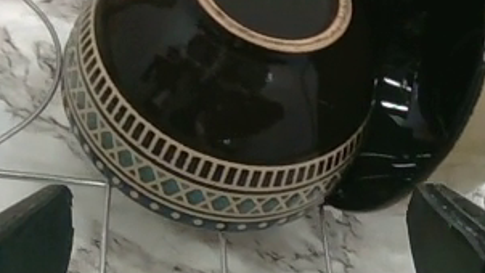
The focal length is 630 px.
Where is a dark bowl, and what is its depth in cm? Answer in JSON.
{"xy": [219, 81], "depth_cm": 17.9}
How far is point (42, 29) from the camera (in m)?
0.286
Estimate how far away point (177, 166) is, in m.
0.185
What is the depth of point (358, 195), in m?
0.212
